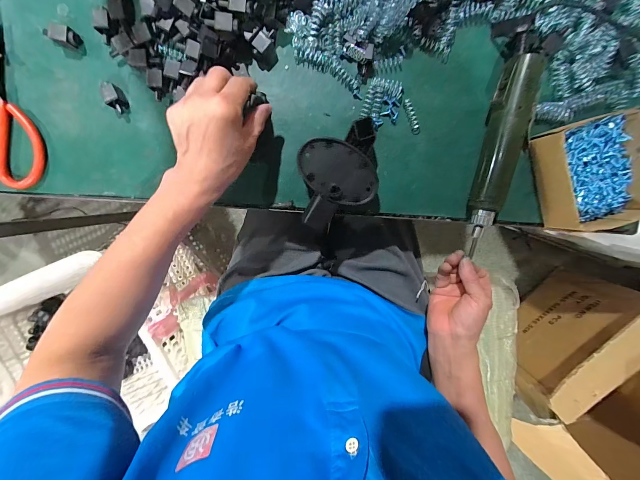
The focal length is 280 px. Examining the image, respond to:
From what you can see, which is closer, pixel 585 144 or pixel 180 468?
pixel 180 468

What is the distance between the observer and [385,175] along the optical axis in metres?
0.374

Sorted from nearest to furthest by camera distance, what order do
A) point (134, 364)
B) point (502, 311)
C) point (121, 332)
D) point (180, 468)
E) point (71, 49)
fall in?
point (180, 468)
point (121, 332)
point (71, 49)
point (502, 311)
point (134, 364)

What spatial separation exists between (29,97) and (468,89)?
0.537 metres

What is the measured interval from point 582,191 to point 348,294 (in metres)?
0.317

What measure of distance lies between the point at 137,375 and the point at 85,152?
930mm

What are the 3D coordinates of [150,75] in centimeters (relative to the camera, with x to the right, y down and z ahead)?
(-19.8, -19.2, 33.3)

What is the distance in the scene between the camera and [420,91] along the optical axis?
0.358 meters

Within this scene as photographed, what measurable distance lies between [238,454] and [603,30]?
0.577 meters

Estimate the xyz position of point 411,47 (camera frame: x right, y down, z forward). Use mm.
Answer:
(114, -238, 351)

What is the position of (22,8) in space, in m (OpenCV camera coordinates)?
(-0.345, -0.268, 0.332)

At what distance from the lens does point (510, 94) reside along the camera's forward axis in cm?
33.0

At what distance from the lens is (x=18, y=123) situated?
1.116 ft

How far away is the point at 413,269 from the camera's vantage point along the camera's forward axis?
45.1 centimetres

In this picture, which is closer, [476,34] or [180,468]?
[180,468]

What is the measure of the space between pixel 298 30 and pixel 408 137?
181 mm

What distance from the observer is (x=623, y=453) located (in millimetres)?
891

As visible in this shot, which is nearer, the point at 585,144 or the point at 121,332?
the point at 121,332

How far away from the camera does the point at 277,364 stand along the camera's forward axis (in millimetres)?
266

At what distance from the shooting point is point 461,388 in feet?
1.141

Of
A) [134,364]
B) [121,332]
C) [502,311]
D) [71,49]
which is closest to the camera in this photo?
[121,332]

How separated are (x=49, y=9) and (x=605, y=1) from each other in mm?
644

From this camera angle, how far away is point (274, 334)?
31.5 cm
